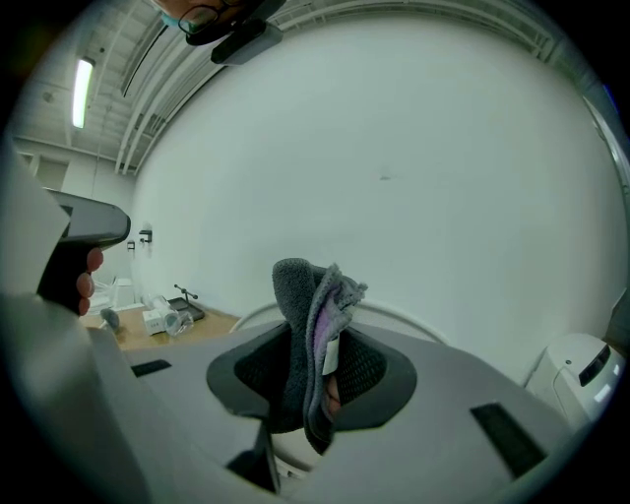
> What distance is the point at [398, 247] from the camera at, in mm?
316 millimetres.
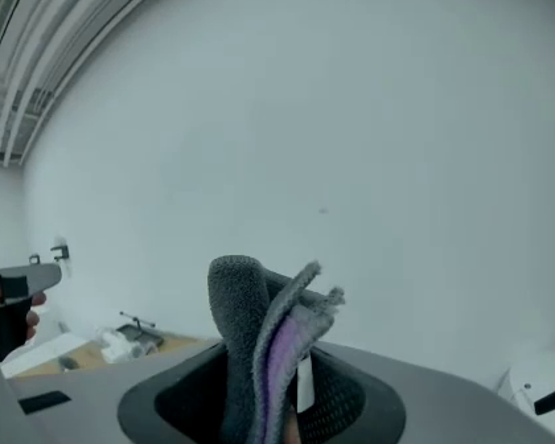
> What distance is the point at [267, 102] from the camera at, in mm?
561 millimetres.
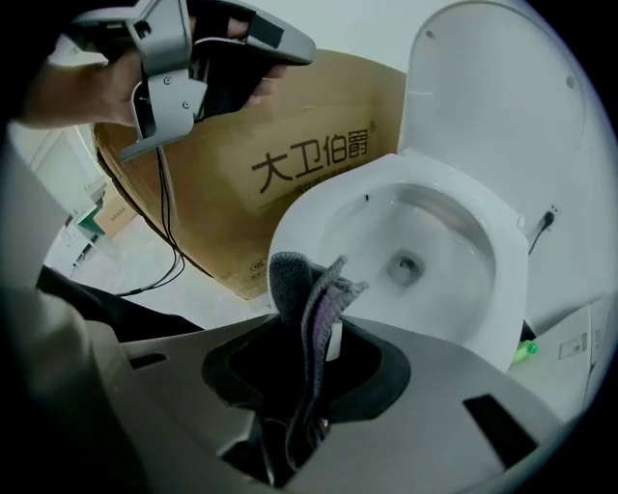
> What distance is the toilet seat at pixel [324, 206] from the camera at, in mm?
208 millimetres.
